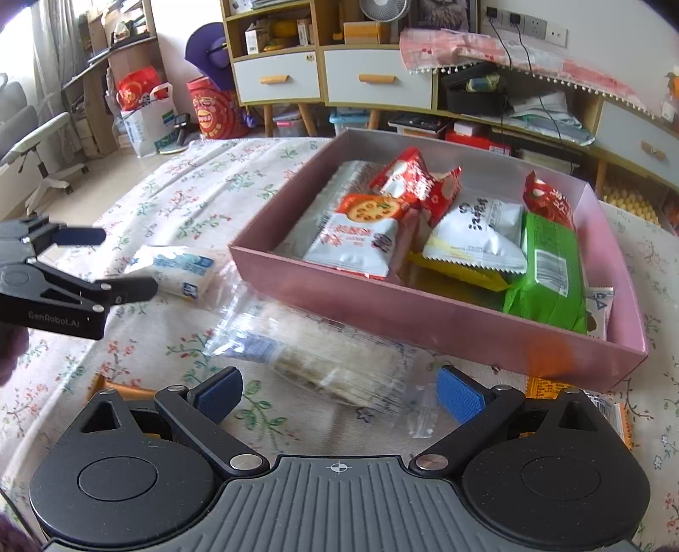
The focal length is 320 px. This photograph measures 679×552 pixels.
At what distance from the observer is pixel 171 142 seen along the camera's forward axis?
137.5cm

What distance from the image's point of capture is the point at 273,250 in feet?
0.682

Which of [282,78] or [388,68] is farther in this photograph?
[282,78]

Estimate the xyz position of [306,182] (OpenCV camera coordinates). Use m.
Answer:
(-0.026, -0.085, 0.232)

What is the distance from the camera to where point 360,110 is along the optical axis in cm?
99.9

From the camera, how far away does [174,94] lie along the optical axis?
131.3 cm

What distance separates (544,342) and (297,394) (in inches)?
5.08

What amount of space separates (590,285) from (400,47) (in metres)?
0.907

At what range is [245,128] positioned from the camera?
127.1 centimetres

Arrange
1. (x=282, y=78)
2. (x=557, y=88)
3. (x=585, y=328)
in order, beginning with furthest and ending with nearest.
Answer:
(x=282, y=78) > (x=557, y=88) > (x=585, y=328)

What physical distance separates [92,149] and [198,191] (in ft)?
7.521

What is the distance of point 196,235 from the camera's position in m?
0.262

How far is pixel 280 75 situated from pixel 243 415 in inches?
45.75

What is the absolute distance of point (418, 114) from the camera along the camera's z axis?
3.034 feet

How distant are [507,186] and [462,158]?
0.051m

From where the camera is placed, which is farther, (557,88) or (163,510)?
(557,88)

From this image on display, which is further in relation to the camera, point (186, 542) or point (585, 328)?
point (585, 328)

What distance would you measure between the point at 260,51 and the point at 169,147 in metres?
0.770

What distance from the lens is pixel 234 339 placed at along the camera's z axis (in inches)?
6.30

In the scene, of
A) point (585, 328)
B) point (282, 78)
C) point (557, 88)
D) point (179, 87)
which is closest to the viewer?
point (585, 328)

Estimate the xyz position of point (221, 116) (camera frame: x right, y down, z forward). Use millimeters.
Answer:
(-537, -796, 1199)

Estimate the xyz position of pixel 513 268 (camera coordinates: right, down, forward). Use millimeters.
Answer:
(97, -14, 159)

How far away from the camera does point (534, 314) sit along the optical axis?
0.143 metres
